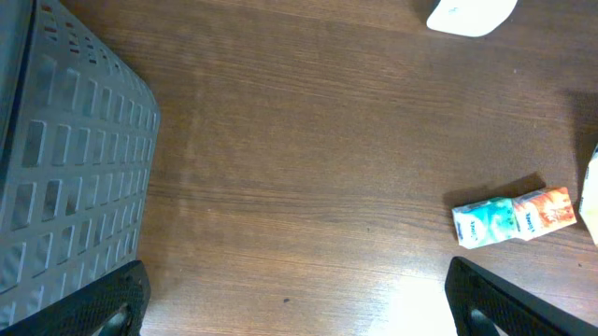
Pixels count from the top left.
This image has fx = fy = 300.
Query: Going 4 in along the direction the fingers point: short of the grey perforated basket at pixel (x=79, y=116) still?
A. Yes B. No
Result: A. Yes
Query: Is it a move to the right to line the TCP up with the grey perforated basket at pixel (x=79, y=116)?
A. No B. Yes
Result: A. No
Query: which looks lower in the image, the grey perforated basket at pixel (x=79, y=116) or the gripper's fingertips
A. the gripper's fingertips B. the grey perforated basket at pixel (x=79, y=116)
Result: A. the gripper's fingertips
